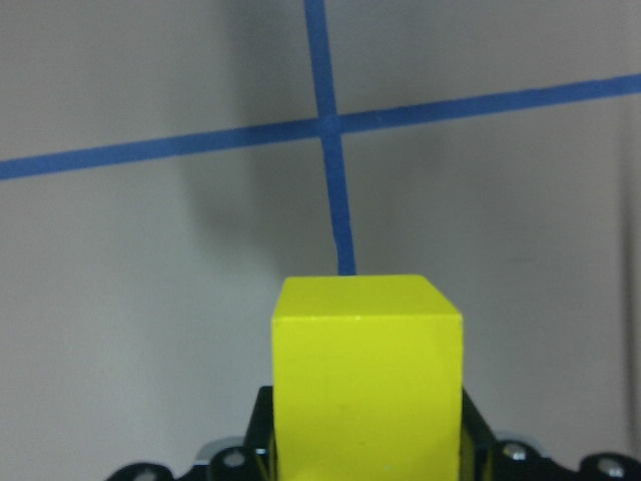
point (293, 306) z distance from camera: 134 mm
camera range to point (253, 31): 231 mm
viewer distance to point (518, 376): 267 mm
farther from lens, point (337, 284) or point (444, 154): point (444, 154)
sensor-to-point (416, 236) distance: 252 mm
